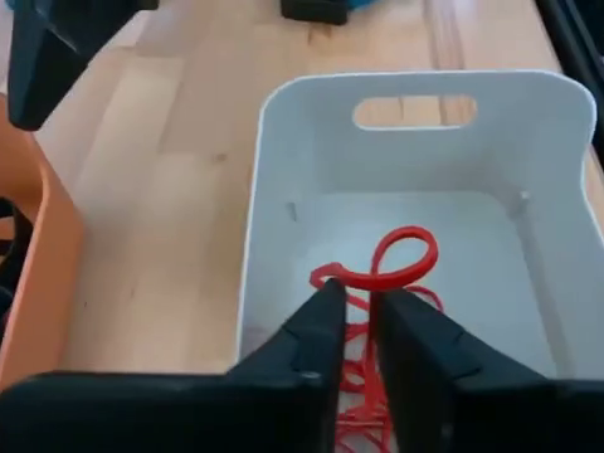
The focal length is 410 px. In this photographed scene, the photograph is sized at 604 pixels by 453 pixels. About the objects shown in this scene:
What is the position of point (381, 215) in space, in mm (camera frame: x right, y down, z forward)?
(46, -6, 231)

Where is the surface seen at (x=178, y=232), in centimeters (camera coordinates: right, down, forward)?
(-7.1, 0.3, 23.7)

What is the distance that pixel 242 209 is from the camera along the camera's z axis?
242mm

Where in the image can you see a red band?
[394,262]

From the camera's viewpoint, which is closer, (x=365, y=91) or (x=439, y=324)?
(x=439, y=324)

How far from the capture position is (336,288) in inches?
3.99

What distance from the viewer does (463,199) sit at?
9.10 inches

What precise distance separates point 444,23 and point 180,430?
0.364m

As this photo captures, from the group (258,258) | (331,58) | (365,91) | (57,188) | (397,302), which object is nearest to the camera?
(397,302)

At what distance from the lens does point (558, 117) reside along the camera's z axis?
17.5cm

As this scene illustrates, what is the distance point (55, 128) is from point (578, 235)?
32.2 centimetres

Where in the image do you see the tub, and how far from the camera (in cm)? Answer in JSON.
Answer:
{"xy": [291, 164], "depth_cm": 20.0}

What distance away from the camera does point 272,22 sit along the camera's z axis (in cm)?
33.9

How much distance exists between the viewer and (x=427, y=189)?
234 mm

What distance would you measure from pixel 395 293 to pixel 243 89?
0.785 feet

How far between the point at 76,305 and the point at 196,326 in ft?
0.221

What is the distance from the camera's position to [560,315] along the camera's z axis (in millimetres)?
184

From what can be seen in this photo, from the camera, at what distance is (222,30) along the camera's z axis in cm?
33.7

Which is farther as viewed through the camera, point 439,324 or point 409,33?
point 409,33
